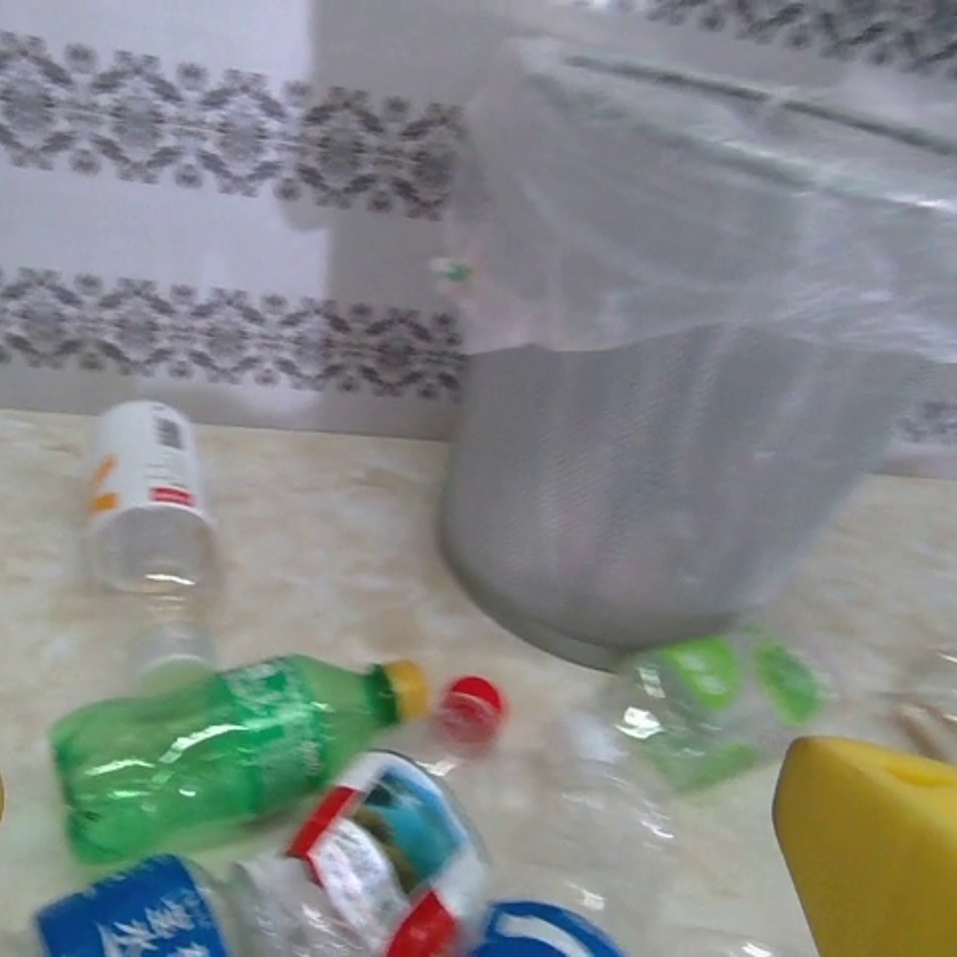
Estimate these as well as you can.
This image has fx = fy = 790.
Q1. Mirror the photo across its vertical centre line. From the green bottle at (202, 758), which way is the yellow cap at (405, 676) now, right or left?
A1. left

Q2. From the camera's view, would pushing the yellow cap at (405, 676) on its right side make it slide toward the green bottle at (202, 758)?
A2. yes

